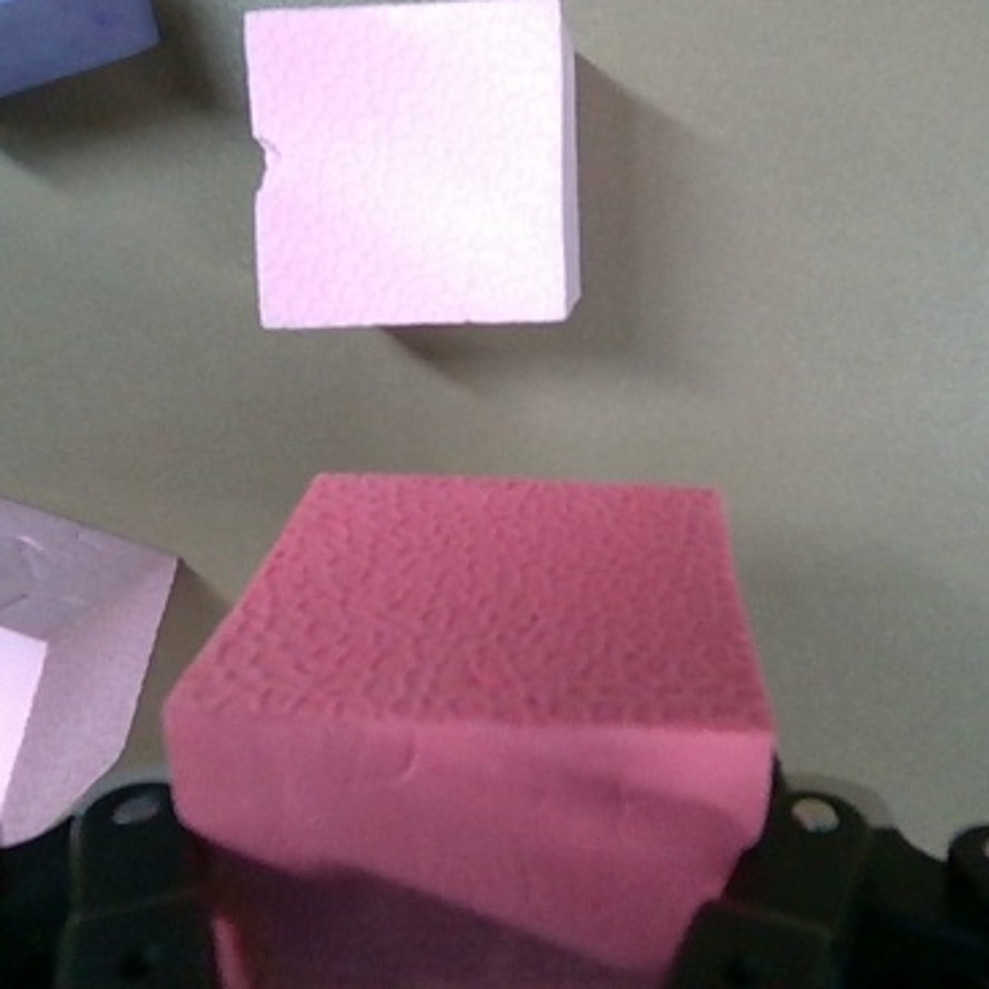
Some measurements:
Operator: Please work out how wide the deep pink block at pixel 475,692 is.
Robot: Looks like 0.060 metres.
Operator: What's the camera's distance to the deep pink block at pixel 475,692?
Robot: The deep pink block at pixel 475,692 sits about 0.104 metres away.
